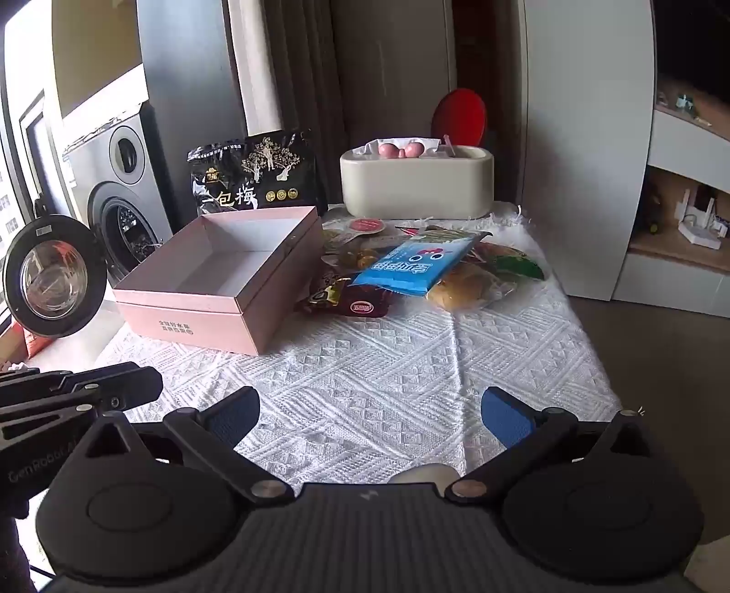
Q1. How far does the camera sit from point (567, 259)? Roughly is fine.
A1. about 107 cm

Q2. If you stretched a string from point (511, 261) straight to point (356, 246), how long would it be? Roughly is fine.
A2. about 21 cm

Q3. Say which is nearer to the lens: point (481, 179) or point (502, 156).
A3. point (481, 179)

